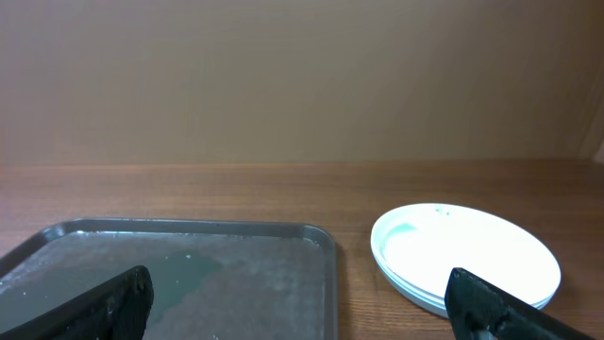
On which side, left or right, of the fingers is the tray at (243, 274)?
Left
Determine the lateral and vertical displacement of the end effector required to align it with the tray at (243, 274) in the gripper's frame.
0.065m to the left, 0.184m down
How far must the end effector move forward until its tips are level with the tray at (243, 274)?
0.196m
